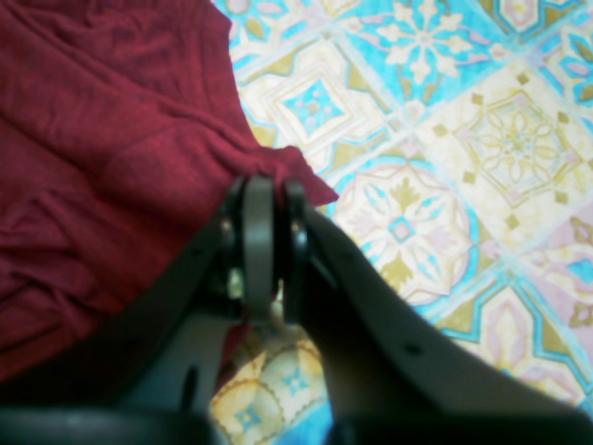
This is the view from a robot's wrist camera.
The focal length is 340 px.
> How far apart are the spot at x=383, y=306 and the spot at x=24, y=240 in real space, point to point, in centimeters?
Around 15.2 cm.
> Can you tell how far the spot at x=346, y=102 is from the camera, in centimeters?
Around 20.2 cm.
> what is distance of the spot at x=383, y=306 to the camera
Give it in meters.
Around 0.067 m.
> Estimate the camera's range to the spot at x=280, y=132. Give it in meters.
Around 0.194 m.
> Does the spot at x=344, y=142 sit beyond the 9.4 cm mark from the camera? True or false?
True.
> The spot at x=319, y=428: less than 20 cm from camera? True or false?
True.
